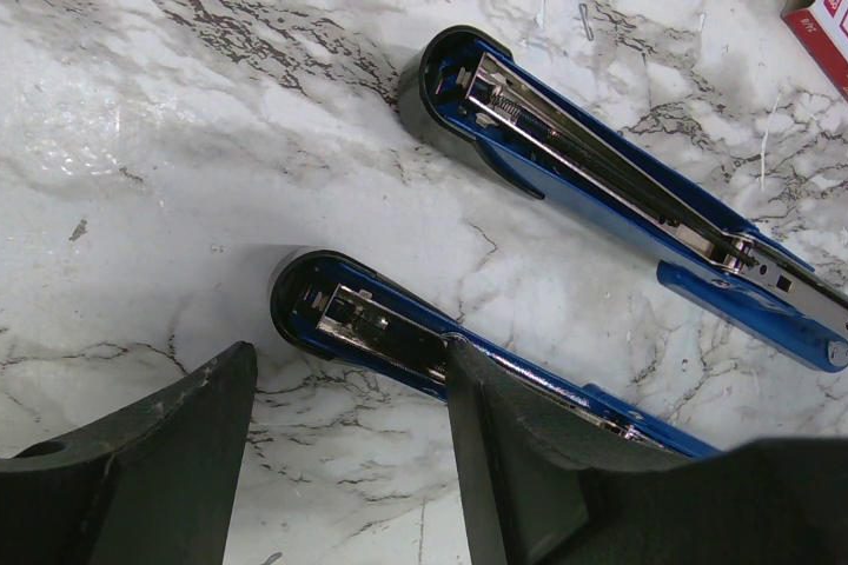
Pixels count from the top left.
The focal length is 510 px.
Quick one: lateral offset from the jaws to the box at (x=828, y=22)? About 189 millimetres right, I think.
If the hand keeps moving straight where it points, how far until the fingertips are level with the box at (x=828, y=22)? 129 millimetres more.
